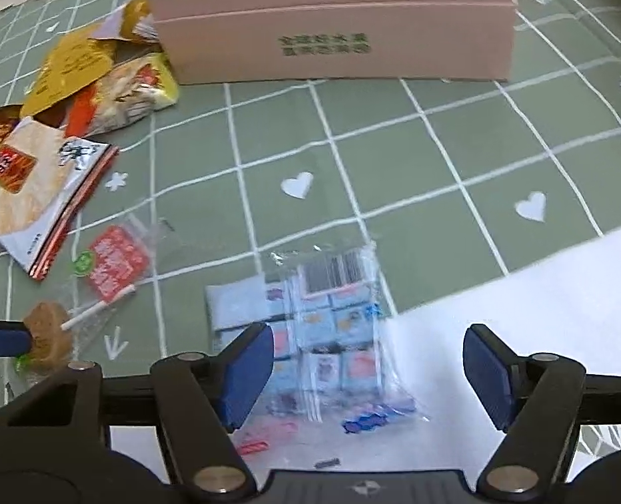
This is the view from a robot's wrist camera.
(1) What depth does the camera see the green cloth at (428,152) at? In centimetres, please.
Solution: 22.7
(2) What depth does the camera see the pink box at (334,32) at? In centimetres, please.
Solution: 23.9
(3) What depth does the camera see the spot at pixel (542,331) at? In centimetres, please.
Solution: 17.2
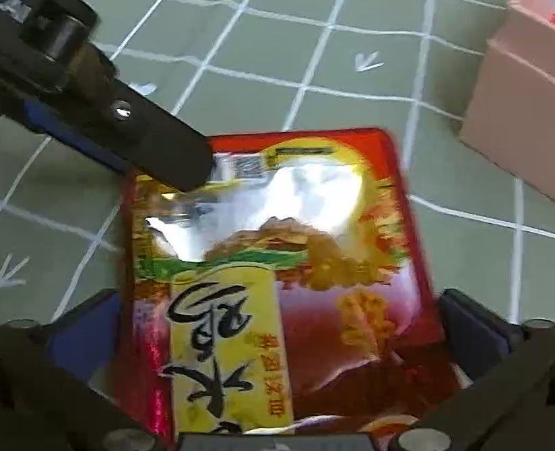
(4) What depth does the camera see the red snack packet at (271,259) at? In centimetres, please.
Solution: 13.9
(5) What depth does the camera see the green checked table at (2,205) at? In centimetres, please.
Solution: 18.1
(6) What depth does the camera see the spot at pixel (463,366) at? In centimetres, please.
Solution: 11.5
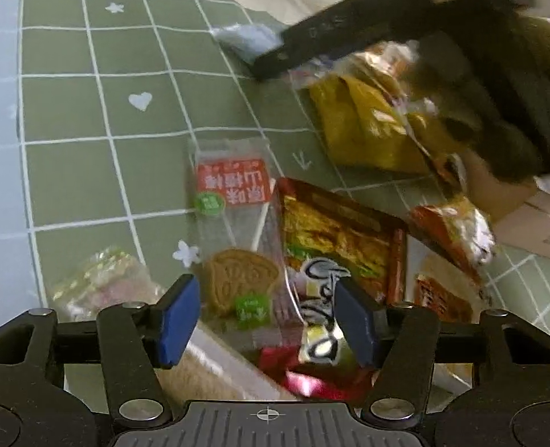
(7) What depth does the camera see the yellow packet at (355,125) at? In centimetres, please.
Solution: 28.9
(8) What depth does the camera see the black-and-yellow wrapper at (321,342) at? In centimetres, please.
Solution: 18.9
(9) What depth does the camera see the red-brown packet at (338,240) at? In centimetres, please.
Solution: 23.1
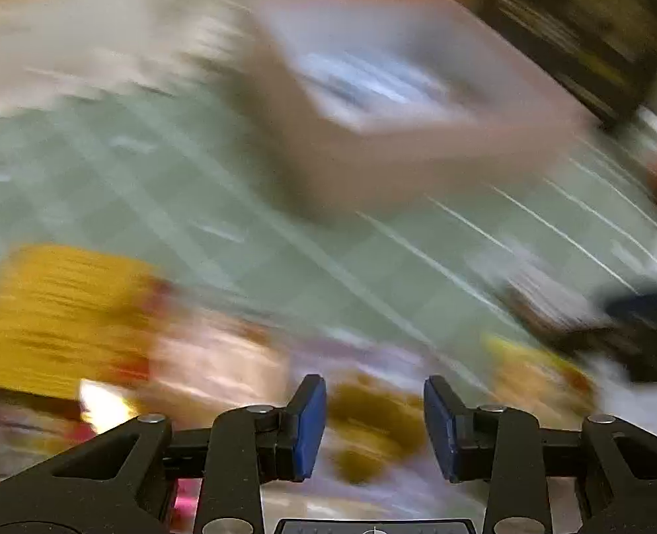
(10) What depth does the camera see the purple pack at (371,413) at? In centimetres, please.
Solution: 21.0
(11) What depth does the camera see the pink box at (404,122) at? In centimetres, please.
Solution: 25.1
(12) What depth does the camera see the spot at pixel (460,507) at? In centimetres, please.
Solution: 19.6
